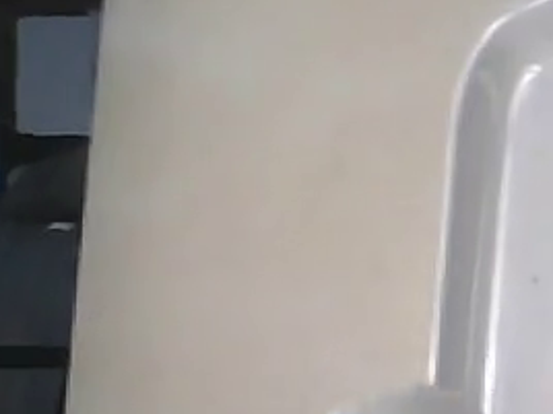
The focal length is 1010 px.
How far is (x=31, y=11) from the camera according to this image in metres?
2.089

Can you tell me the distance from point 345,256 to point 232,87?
193 millimetres

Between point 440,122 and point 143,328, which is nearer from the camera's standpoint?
point 440,122

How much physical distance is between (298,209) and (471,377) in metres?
0.168

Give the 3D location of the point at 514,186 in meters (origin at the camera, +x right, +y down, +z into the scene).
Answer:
(0.062, -0.006, 0.261)

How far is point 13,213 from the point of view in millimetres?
1979

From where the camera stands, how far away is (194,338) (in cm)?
55.1

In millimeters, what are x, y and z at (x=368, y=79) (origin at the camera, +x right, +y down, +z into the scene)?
(33, -46, 368)

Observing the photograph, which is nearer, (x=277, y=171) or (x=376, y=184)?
(x=376, y=184)

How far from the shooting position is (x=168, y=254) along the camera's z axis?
0.636 meters

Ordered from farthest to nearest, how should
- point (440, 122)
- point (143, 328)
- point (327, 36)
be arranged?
1. point (143, 328)
2. point (327, 36)
3. point (440, 122)

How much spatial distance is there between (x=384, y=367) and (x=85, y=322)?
0.602 metres

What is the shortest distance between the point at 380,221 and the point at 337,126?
0.199 feet

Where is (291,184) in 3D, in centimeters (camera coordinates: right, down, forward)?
(0.7, -1.0, 43.4)

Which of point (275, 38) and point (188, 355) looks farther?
point (188, 355)

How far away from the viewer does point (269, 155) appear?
46.9 centimetres

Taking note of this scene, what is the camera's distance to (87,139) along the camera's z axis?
1692 mm

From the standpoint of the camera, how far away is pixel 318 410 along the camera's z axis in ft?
1.226

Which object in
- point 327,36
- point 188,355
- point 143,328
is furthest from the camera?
point 143,328

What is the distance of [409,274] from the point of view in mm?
316

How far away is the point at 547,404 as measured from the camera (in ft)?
0.767

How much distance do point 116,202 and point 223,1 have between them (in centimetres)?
28.7

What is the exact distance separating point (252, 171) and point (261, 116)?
0.088 ft
